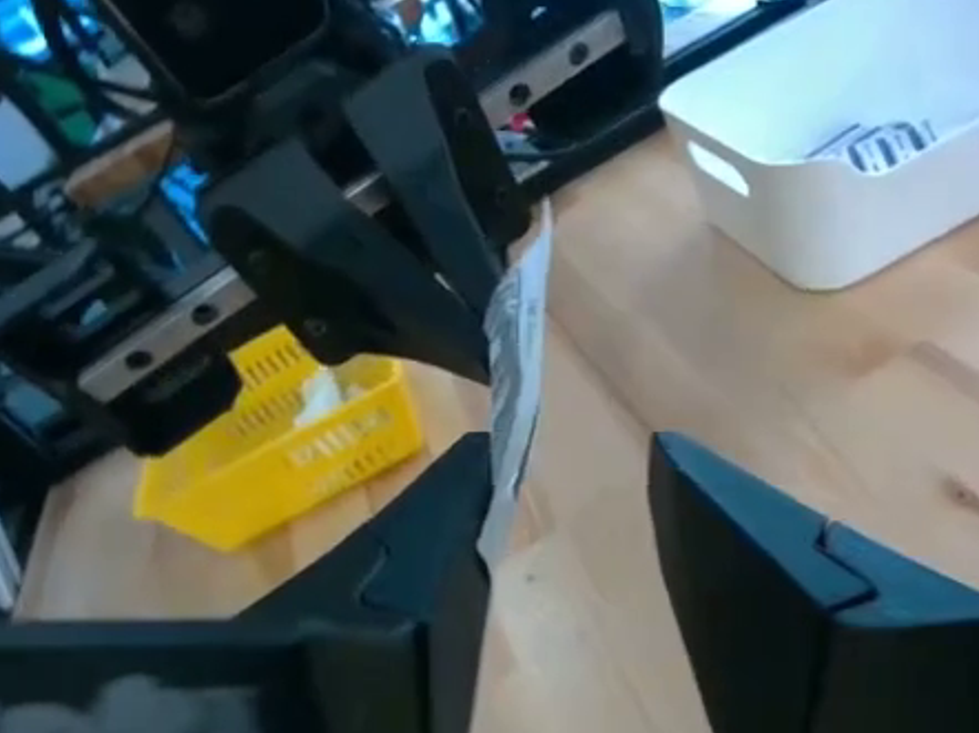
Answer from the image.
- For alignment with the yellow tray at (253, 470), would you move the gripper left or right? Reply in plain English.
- For the yellow tray at (253, 470), it's left.
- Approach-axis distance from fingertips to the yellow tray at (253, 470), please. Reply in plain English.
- Close to 0.217 metres.
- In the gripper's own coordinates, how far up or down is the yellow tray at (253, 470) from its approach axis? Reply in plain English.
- Move 0.126 metres down.
